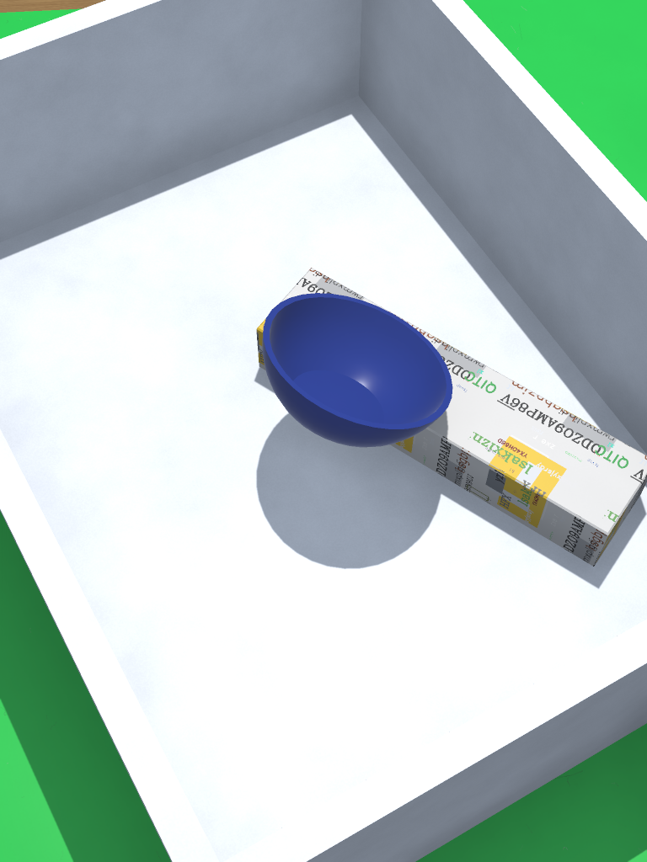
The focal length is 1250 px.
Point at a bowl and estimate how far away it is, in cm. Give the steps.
Pixel: (353, 370)
Endpoints: (263, 328), (439, 416)
Size in the image = √((439 - 263)² + (416 - 328)²) = 197 px
Physical size ≈ 8.6 cm
Depth = focal length · physical size / size in the image = 1250 · 8.6 / 197 = 54.6 cm
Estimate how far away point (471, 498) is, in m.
0.599
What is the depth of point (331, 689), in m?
0.550
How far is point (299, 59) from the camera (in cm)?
68.7
